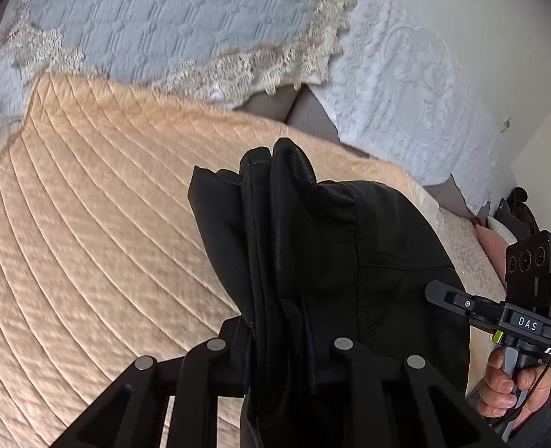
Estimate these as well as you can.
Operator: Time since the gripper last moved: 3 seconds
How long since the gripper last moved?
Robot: 3 seconds
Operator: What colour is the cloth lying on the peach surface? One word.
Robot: Black
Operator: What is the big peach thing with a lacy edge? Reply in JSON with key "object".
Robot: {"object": "quilt"}
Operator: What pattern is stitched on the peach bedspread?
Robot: a diamond pattern
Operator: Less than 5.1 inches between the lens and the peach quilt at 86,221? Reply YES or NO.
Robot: NO
